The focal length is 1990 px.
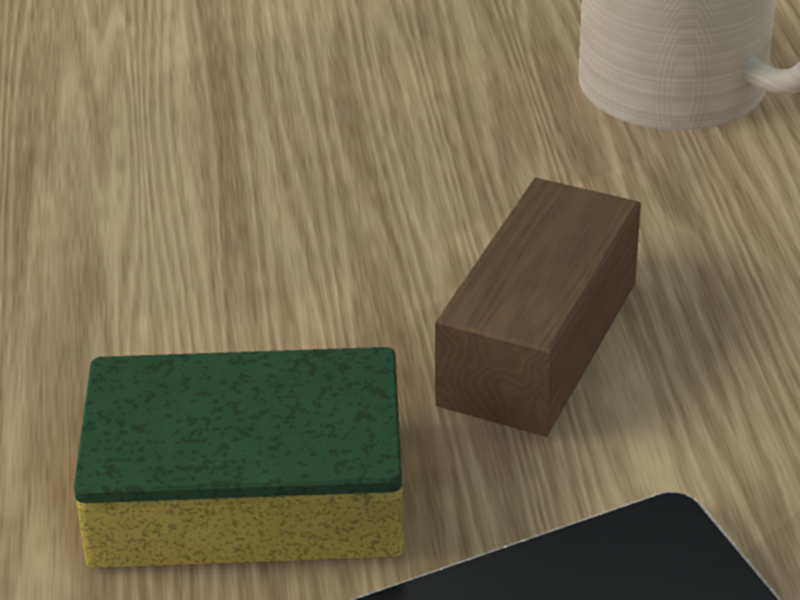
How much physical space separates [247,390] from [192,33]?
0.287 metres

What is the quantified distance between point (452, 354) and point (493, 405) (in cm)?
2.3

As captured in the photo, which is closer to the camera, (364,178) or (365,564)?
(365,564)

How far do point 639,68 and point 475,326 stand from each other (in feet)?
0.629

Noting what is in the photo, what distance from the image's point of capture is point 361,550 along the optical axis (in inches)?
24.23

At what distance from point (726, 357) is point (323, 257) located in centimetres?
15.5

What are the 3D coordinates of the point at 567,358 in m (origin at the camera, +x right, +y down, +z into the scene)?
(0.056, 0.019, 0.661)

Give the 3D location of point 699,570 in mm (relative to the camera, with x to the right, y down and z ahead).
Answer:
(90, 82, 602)

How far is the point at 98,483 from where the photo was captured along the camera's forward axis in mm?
599

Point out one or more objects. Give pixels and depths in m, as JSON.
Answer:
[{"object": "block", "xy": [536, 306], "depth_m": 0.657}]

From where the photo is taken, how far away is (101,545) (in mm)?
610

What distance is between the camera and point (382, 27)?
2.876 ft

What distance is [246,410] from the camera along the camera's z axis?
624 millimetres

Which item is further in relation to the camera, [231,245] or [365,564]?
[231,245]

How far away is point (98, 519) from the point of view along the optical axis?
60.3 centimetres

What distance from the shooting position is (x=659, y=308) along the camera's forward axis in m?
0.717

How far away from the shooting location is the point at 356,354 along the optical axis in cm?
64.5

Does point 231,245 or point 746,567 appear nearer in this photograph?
point 746,567
